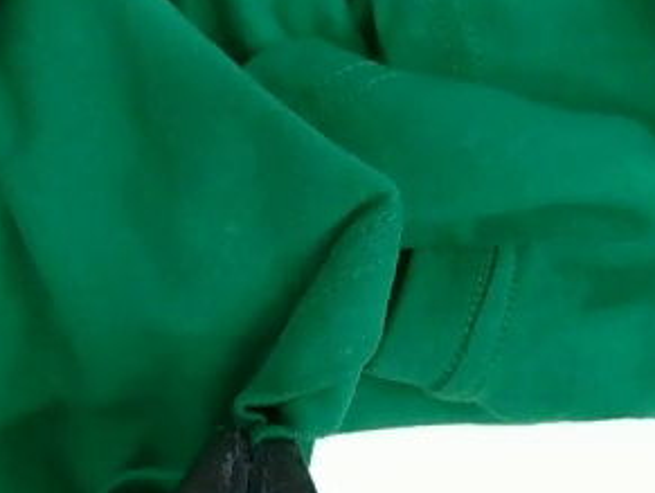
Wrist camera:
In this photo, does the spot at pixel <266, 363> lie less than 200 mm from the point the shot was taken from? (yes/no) yes
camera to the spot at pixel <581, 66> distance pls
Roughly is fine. 184 mm
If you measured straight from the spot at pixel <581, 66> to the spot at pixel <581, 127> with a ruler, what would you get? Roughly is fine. 15 mm
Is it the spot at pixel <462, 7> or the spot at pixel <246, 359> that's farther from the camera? the spot at pixel <462, 7>
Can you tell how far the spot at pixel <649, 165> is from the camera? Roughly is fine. 176 mm
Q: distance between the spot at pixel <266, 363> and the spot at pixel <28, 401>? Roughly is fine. 53 mm
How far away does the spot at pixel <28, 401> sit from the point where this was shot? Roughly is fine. 167 mm
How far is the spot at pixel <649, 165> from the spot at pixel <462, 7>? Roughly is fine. 49 mm
